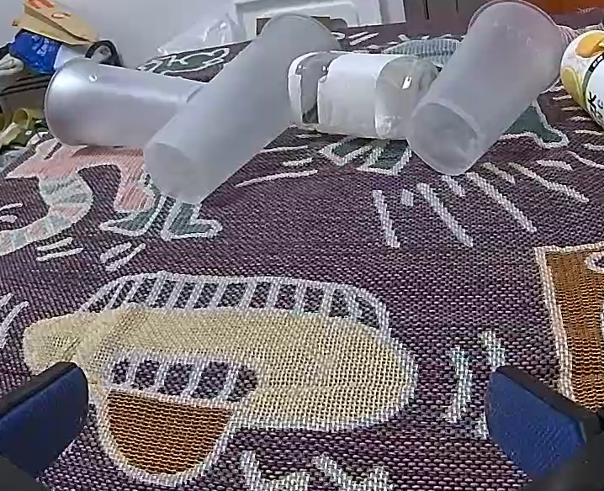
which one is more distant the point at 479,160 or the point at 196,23 The point at 196,23.
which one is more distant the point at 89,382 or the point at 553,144 The point at 553,144.
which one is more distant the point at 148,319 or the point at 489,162 The point at 489,162.
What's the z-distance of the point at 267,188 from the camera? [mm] 425 millimeters.
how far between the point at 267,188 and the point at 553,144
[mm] 199 millimeters.
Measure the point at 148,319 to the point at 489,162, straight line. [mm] 237 millimeters.
